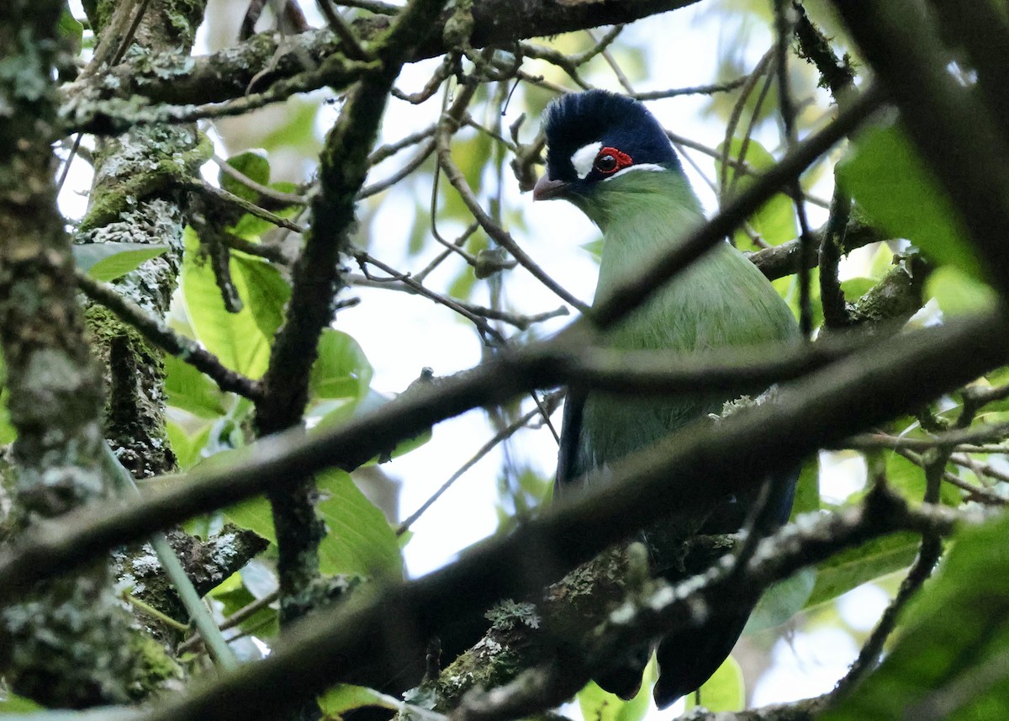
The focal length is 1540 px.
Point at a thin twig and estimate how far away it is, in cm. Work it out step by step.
Pixel: (167, 337)
Opposite edges: (75, 275), (258, 398)
Apparent size = sqrt((258 - 75)^2 + (398 - 275)^2) = 220 px
Actual size: about 12.6 cm
Depth = focal length * actual size / apparent size = 1540 * 12.6 / 220 = 88.2 cm
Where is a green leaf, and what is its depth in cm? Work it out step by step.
Pixel: (906, 197)
Opposite edges: (856, 140), (977, 276)
Apparent size = sqrt((977 - 856)^2 + (276 - 140)^2) = 182 px
Actual size: about 8.9 cm
Depth = focal length * actual size / apparent size = 1540 * 8.9 / 182 = 75.3 cm
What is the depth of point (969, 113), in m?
0.69
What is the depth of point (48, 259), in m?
0.81
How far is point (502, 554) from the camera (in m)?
0.74
